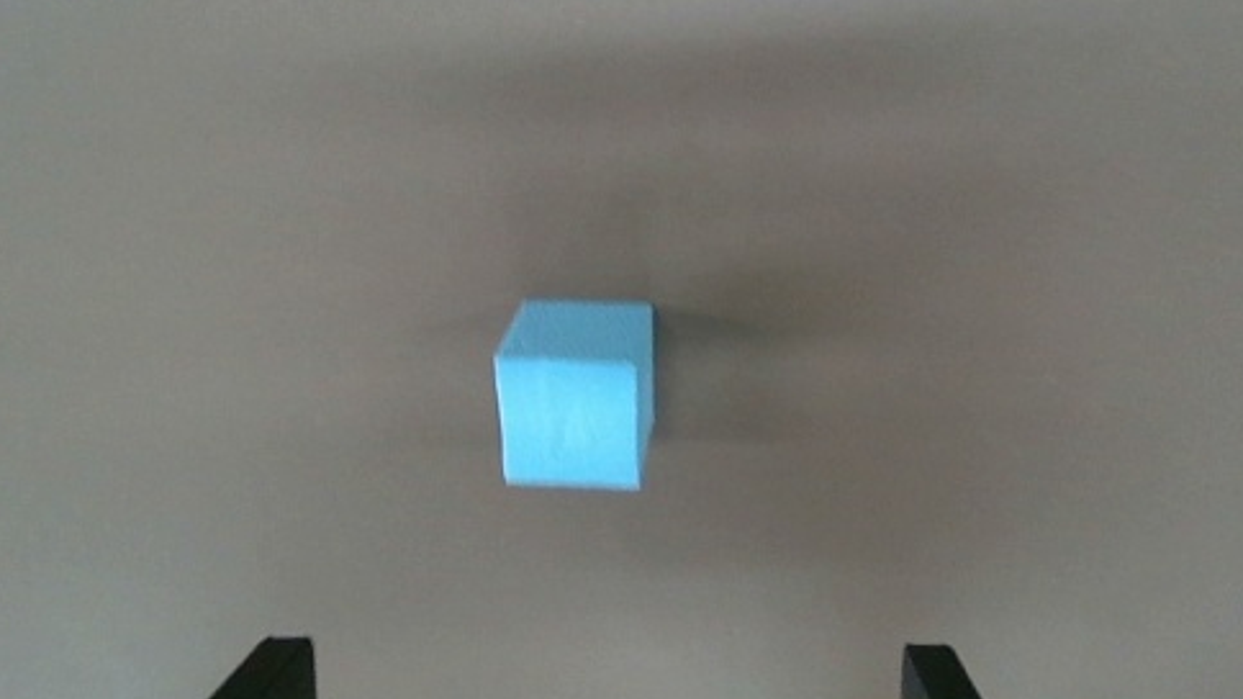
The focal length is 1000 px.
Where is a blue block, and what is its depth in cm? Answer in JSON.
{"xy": [573, 358], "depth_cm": 41.3}
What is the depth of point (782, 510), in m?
0.502
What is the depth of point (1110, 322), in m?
0.446
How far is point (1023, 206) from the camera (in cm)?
42.6
